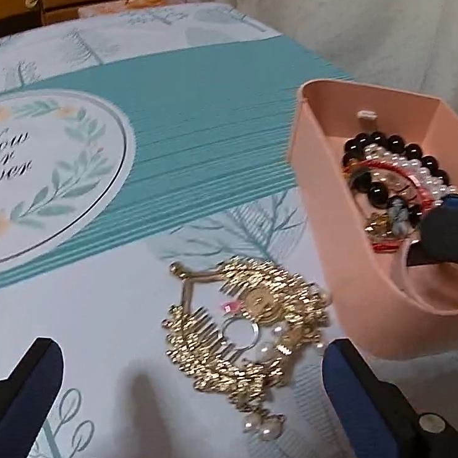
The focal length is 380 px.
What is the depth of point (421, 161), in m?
0.238
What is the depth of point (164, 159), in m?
0.243
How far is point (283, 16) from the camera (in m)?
0.575
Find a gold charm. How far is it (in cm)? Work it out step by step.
Location: (267, 294)
Edge pixels: (170, 309), (294, 362)
Span in the image = sqrt((294 - 170)^2 + (362 - 309)^2) = 135 px
True span ≈ 6.1 cm
Distance from the camera = focal length * true span / span in the image = 380 * 6.1 / 135 = 17.2 cm
